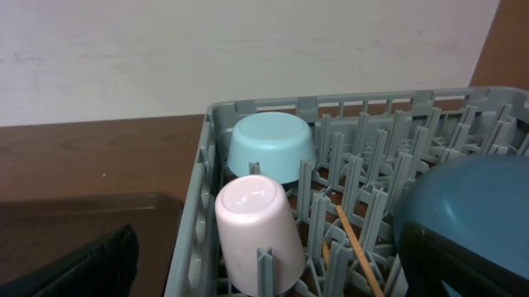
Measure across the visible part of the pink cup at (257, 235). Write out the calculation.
True span ≈ 6.2 cm
Edges: (221, 244), (296, 227)
Apparent span = √((296 − 221)² + (244 − 227)²) = 77 px
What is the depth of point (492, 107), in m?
0.437
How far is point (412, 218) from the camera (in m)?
0.229
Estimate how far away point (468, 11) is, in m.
0.554
